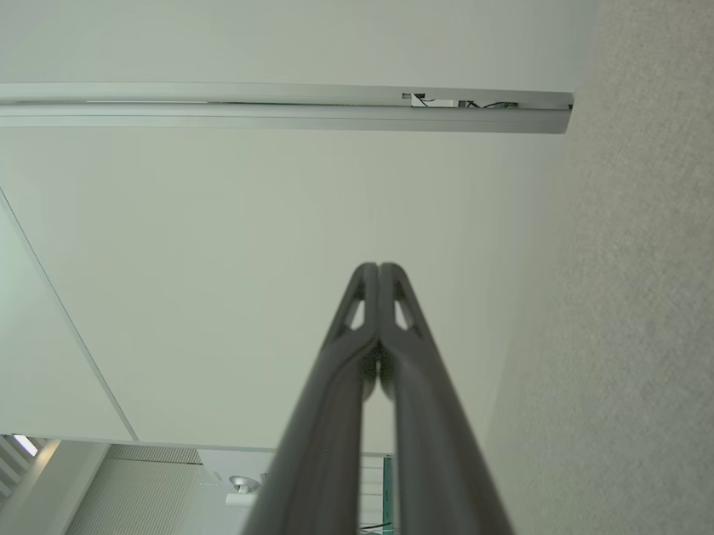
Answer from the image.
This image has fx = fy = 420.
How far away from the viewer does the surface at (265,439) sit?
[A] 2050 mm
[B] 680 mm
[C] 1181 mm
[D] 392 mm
C
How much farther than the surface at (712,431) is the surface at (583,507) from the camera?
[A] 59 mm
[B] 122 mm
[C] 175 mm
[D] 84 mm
B
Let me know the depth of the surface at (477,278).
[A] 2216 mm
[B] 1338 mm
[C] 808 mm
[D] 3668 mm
C
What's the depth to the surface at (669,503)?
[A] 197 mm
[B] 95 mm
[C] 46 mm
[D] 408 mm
A
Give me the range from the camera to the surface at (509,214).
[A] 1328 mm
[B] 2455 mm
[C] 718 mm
C
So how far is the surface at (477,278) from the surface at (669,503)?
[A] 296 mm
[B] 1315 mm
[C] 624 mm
C
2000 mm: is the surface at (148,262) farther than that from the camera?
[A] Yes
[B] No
B
